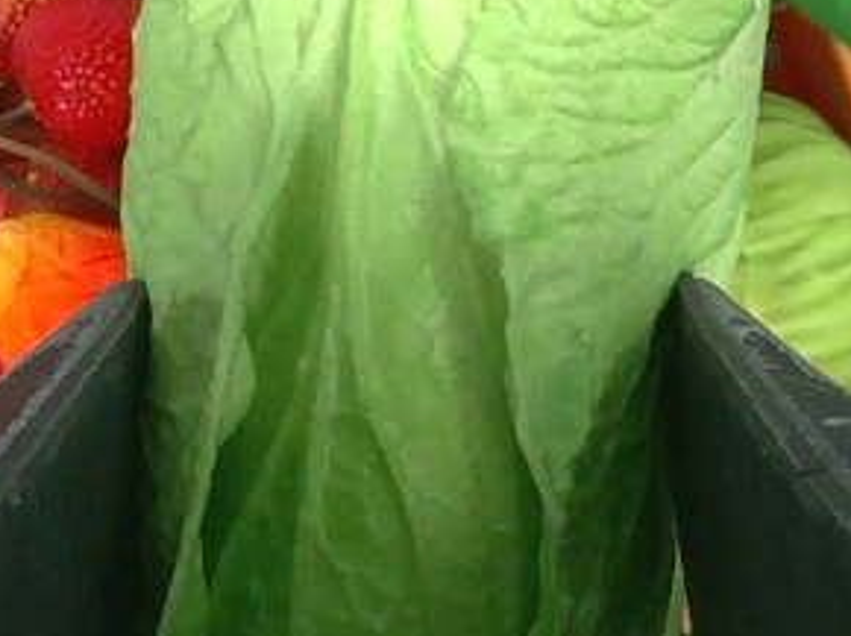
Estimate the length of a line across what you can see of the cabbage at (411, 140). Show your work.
Physical span ≈ 6.9 cm
Edges: (134, 136), (750, 145)
Apparent span = √((750 − 134)² + (145 − 136)²) = 616 px
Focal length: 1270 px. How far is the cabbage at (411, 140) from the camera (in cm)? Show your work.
Distance from the camera = focal length × physical span ÷ apparent span = 1270 × 6.9 ÷ 616 = 14.2 cm
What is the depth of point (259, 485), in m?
0.126
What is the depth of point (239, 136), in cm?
13.2
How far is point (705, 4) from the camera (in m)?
0.142
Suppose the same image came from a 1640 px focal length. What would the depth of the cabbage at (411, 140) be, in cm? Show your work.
Distance from the camera = focal length × physical span ÷ apparent span = 1640 × 6.9 ÷ 616 = 18.4 cm
